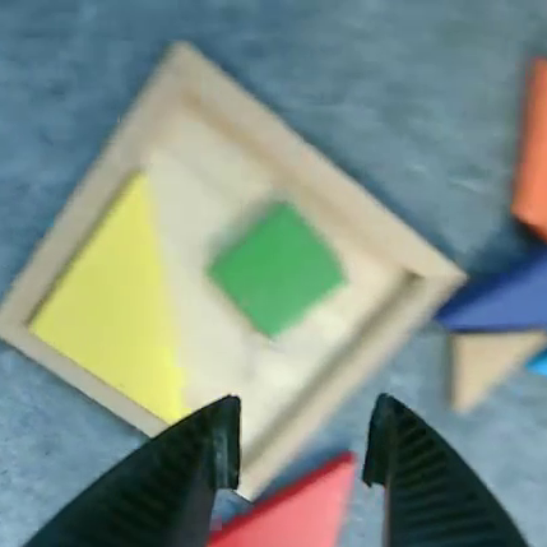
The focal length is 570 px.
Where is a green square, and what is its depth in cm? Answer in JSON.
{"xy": [281, 268], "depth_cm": 19.5}
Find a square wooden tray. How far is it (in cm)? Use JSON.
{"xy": [216, 153], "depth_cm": 19.2}
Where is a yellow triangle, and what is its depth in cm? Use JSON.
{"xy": [105, 318], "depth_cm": 20.5}
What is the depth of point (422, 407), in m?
0.22
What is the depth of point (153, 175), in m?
0.19
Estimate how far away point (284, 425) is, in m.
0.23
